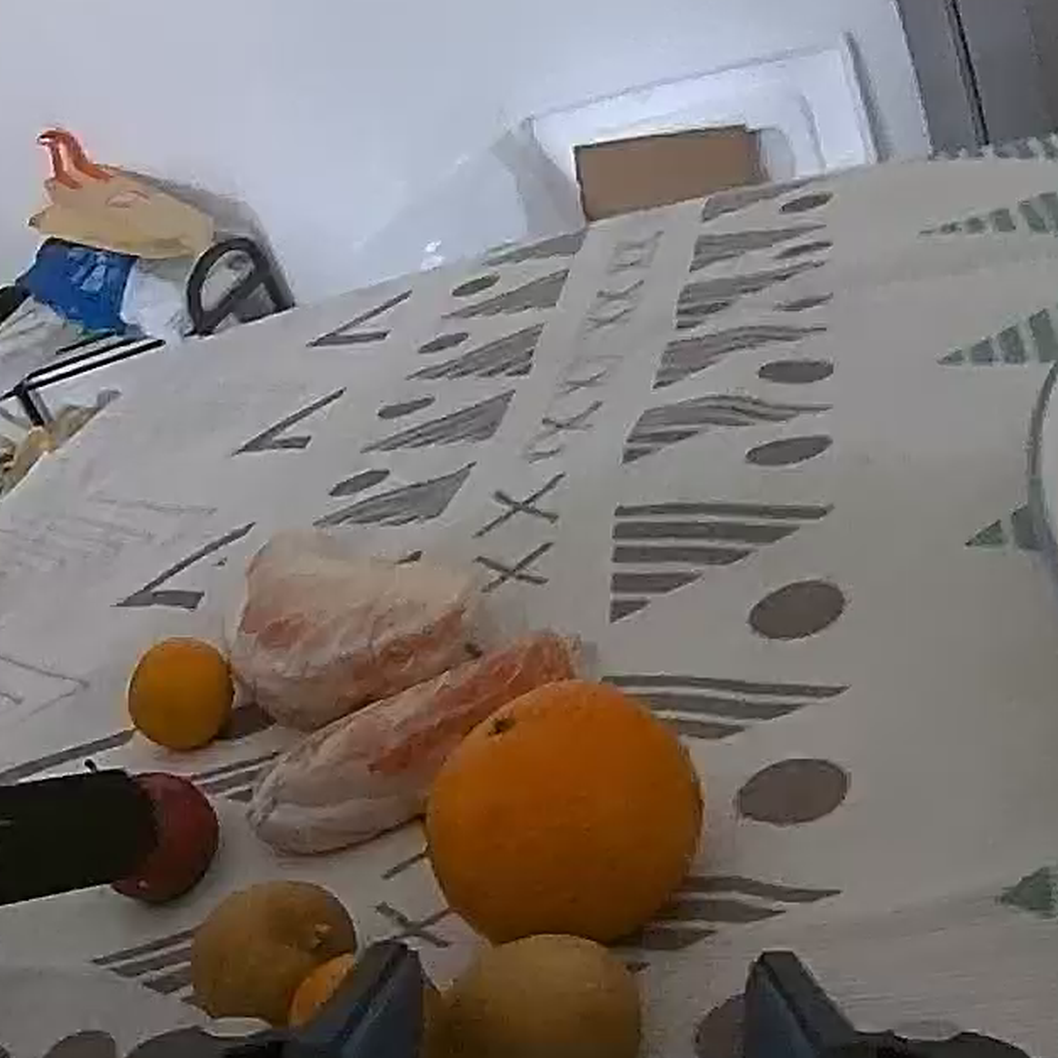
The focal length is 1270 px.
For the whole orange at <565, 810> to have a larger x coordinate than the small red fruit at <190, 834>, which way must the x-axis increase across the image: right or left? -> right
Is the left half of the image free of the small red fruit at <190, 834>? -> no
